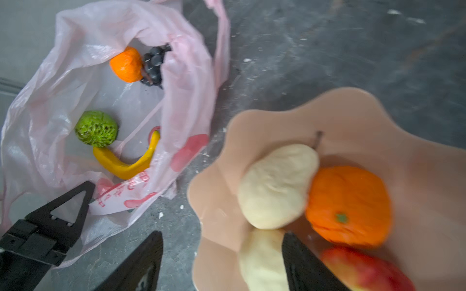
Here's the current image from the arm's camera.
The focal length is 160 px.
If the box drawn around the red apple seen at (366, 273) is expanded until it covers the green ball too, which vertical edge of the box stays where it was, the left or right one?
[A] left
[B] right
B
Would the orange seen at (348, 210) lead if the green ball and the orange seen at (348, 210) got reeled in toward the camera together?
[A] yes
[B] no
A
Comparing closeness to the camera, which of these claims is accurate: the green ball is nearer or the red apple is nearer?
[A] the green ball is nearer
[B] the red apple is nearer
B
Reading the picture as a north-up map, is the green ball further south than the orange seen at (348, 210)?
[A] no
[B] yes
A
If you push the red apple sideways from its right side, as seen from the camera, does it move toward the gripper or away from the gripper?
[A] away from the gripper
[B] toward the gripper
B
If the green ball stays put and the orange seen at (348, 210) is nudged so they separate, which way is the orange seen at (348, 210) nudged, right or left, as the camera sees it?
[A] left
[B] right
B
